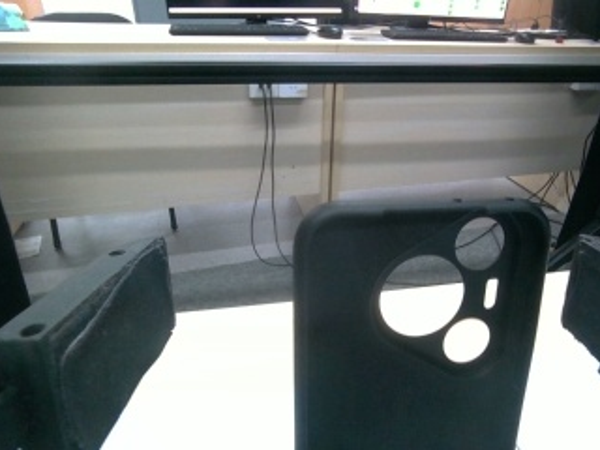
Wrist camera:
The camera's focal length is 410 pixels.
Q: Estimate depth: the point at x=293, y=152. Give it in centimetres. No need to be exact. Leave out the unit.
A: 134
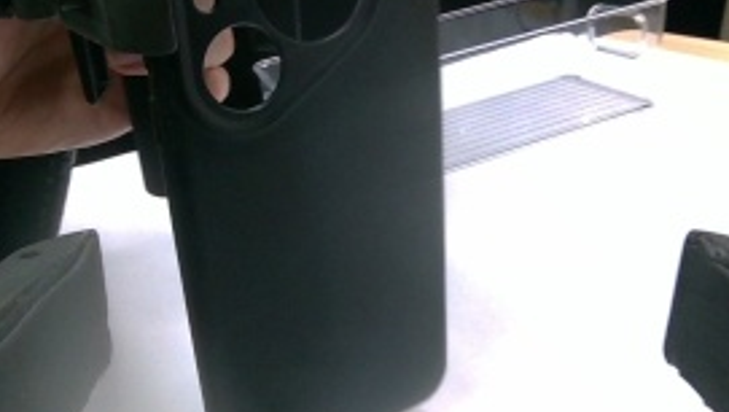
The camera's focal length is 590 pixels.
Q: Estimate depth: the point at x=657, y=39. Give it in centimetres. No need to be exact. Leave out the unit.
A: 39
